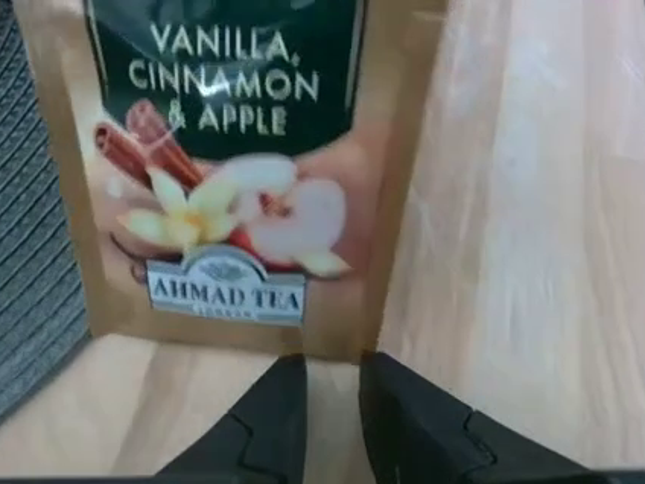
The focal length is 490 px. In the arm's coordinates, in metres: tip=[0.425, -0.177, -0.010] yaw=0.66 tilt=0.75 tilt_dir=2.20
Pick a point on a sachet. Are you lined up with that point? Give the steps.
Sachet: pixel (225, 168)
Spot straight below the gripper: (328, 364)
Error right in the image ≈ -0.020 m
Error up in the image ≈ 0.020 m
Image right, in the arm's axes = (cos(yaw), sin(yaw)) = (cos(0.66), sin(0.66)) = (0.790, 0.613)
Image up, in the arm's axes = (-sin(yaw), cos(yaw)) = (-0.613, 0.790)
Move = error right × image right + error up × image up = -0.020 × (0.790, 0.613) + 0.020 × (-0.613, 0.790) = (-0.028, 0.004) m
Target = tip + move = (0.425, -0.177) + (-0.028, 0.004) = (0.397, -0.173) m
Length of the move = √((-0.028)² + 0.004²) = 0.028 m
Lined up (within 0.02 m)? 0.028 ≥ 0.02, so no
